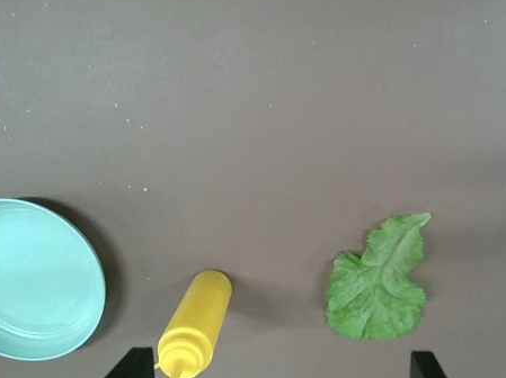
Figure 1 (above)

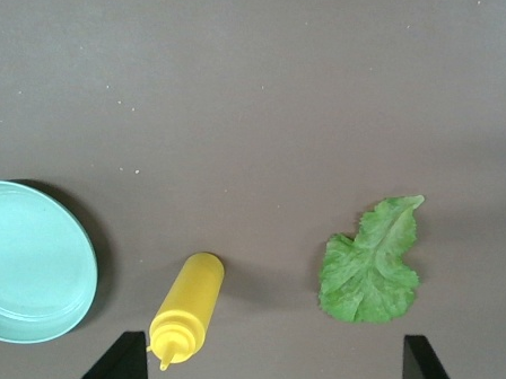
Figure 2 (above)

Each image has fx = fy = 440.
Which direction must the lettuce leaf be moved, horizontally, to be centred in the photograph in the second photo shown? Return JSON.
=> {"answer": "left"}
